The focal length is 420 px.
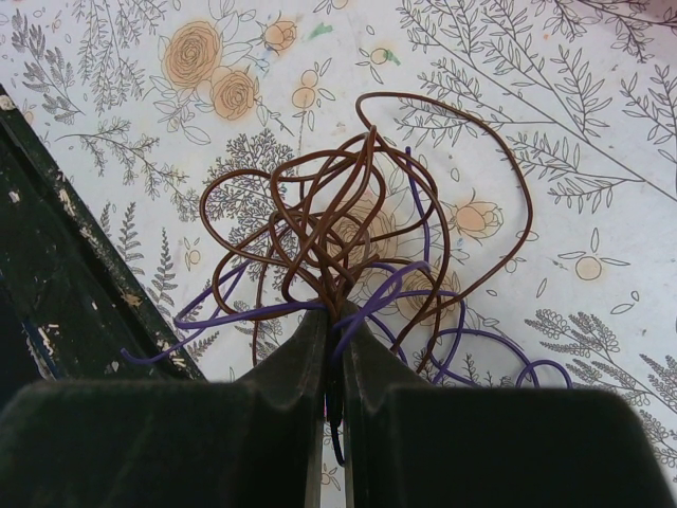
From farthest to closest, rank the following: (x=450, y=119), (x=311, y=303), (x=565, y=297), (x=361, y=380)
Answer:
1. (x=450, y=119)
2. (x=565, y=297)
3. (x=311, y=303)
4. (x=361, y=380)

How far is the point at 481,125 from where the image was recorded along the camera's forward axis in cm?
17.9

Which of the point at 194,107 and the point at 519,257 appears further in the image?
the point at 194,107

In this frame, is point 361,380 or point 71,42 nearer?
point 361,380

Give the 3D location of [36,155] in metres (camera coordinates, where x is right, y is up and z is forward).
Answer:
(-0.210, 0.072, 0.285)

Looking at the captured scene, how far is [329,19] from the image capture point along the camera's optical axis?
20.7cm

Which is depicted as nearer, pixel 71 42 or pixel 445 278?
pixel 445 278

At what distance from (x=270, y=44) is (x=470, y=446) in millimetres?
231

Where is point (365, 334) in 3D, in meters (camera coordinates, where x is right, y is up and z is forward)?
(0.007, -0.020, 0.110)

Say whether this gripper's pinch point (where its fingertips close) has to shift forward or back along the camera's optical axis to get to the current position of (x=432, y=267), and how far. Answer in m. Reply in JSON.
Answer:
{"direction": "forward", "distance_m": 0.033}

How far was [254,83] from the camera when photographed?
22.0cm

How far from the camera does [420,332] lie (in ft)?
0.596

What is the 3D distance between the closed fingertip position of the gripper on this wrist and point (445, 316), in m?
0.056

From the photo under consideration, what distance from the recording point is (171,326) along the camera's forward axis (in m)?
0.229

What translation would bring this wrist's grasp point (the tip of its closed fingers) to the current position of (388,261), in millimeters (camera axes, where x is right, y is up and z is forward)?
(24, 18, 36)

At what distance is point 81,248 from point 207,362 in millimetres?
122

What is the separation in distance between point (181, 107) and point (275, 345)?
0.145m

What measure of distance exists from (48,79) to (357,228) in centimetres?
24.4

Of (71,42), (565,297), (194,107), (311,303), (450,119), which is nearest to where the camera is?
(311,303)

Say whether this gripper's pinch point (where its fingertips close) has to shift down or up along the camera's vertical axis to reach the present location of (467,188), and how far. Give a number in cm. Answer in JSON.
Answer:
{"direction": "up", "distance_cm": 4.9}

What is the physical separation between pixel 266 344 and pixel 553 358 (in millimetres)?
129

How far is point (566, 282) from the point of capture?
163mm

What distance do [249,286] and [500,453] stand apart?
0.191 meters

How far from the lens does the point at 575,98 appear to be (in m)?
0.167

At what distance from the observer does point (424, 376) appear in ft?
0.589

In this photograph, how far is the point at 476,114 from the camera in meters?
0.180

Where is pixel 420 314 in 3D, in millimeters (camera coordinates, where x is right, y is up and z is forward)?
(35, -24, 179)
